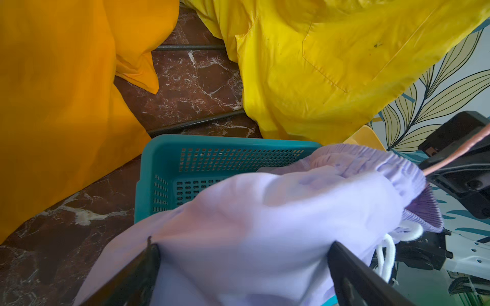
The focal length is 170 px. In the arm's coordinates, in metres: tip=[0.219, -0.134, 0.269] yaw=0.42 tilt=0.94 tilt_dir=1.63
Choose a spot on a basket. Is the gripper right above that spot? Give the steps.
Basket: pixel (186, 163)
Spot straight below the gripper: (183, 234)
Gap right in the picture ≈ -0.015 m
Gap up in the picture ≈ 0.109 m
Picture right, in the arm's axes = (cos(yaw), sin(yaw)) = (cos(0.42), sin(0.42)) = (0.913, 0.408)
Picture up, in the arm's axes = (-sin(yaw), cos(yaw)) = (-0.408, 0.913)
Move = gap right × picture right + gap up × picture up = -0.015 × (0.913, 0.408) + 0.109 × (-0.408, 0.913) = (-0.058, 0.093) m
New position = tip + move = (0.219, -0.134) + (-0.058, 0.093) = (0.161, -0.041) m
Distance to move = √((-0.058)² + 0.093²) = 0.110 m
Lined up (within 0.02 m)? 0.110 ≥ 0.02, so no
